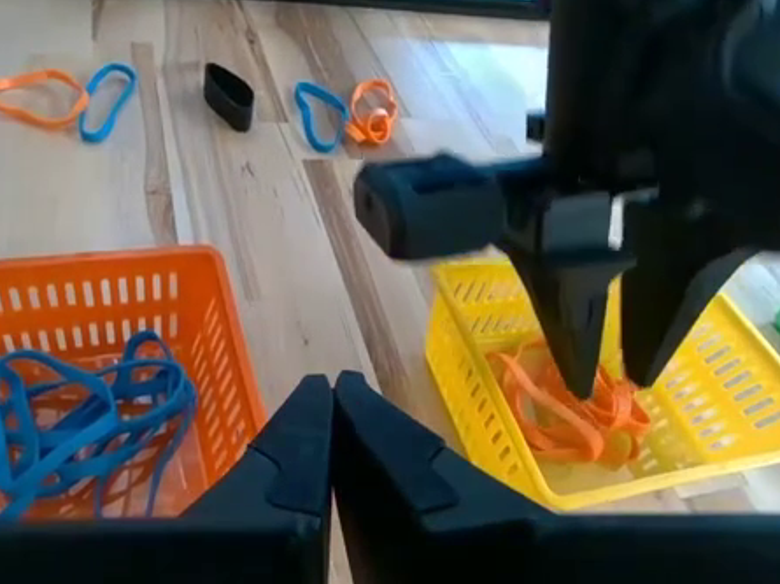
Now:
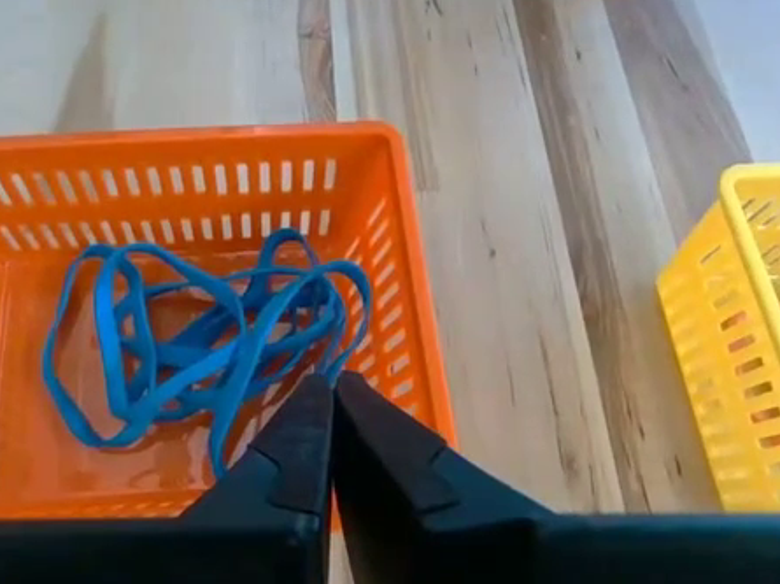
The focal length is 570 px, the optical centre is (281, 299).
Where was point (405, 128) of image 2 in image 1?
[232, 256]
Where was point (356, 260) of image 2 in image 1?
[199, 353]
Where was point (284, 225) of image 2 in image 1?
[141, 328]
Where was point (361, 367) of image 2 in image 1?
[210, 433]
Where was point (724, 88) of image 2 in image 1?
hidden
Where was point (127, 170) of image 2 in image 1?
[11, 290]
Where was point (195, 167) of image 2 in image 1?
[67, 284]
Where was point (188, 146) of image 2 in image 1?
[62, 267]
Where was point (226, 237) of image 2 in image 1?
[94, 343]
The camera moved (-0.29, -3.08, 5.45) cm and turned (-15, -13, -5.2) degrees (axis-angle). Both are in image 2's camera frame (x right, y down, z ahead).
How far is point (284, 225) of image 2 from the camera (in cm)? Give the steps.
Same point in image 1: (141, 328)
Lens distortion: small
Corrected for the turn = (141, 328) rotated by (15, 13, 5.2) degrees = (277, 171)
Shift in y = 171 − 225 = -54 px
Pixels from centre = 171 − 299 = -128 px
Depth = (focal length × move down − pixels from centre × move ahead) / shift = (570 × (-3.08) − (-128) × 5.45) / (-54) = (-1755.6 − (-697.6)) / (-54) = -1058 / (-54) = 19.6 cm
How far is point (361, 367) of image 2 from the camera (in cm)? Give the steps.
Same point in image 1: (210, 433)
Lens distortion: small
Corrected for the turn = (210, 433) rotated by (15, 13, 5.2) degrees = (336, 280)
Shift in y = 280 − 367 = -87 px
Pixels from centre = 280 − 299 = -19 px
Depth = (focal length × move down − pixels from centre × move ahead) / shift = (570 × (-3.08) − (-19) × 5.45) / (-87) = (-1755.6 − (-103.55)) / (-87) = -1652.05 / (-87) = 19.0 cm
